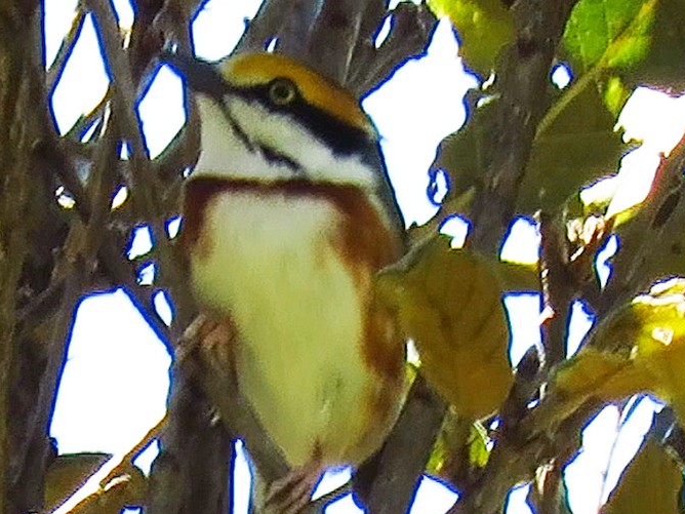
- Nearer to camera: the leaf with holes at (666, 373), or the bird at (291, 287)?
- the leaf with holes
